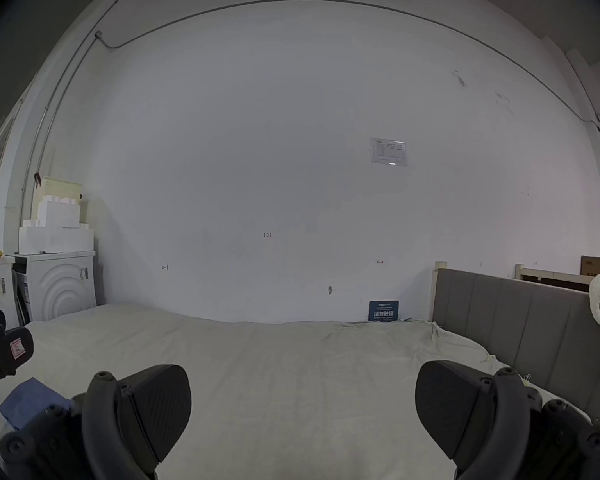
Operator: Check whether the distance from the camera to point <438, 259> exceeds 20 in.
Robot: Yes.
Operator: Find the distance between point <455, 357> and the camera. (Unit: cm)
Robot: Point <455, 357> sits about 57.5 cm away.
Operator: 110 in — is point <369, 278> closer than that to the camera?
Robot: Yes.
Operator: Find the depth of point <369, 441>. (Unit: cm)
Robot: Roughly 31.1 cm.
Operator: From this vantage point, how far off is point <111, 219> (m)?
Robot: Point <111, 219> sits about 1.216 m away.
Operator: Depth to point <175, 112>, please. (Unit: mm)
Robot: Depth: 1219 mm.
